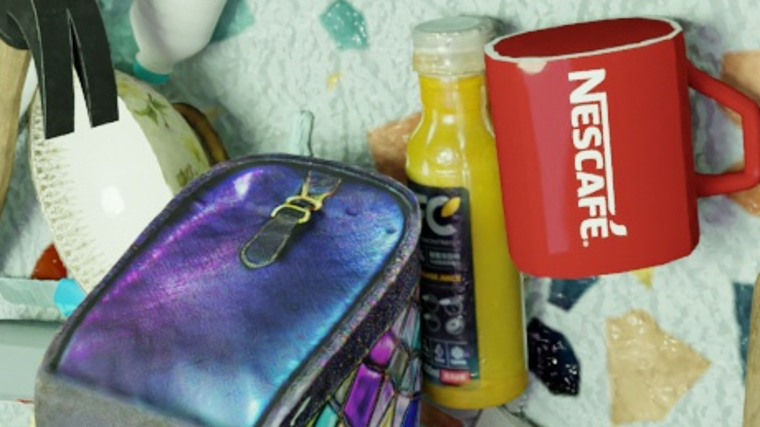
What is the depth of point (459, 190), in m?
0.70
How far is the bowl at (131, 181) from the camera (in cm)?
80.0
